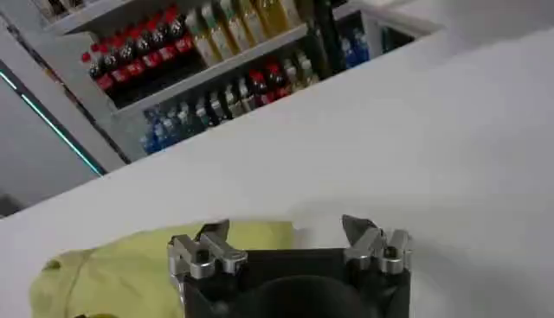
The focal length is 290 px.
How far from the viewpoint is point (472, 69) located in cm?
37.2

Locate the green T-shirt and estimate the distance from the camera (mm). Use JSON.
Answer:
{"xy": [112, 268], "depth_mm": 329}

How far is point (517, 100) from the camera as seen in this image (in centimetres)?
29.9

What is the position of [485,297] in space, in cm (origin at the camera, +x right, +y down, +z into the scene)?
(13.0, 8.5, 18.0)

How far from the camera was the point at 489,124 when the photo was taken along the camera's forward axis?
288 millimetres

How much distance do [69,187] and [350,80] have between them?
2306 millimetres

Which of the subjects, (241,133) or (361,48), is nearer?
(241,133)

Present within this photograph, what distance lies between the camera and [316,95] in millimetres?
482

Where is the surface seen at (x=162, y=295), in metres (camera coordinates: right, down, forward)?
(-0.115, 0.128, 0.278)

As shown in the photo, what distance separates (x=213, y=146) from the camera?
0.48 metres

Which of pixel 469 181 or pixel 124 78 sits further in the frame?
pixel 124 78

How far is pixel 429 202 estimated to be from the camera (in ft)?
0.81

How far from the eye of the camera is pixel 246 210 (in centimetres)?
32.9

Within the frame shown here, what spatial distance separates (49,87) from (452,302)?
217.6 centimetres

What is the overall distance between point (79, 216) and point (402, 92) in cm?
54.3

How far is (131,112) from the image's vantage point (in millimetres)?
1211

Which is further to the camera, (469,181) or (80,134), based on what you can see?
(80,134)

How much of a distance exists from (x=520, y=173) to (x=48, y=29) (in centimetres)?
141.3
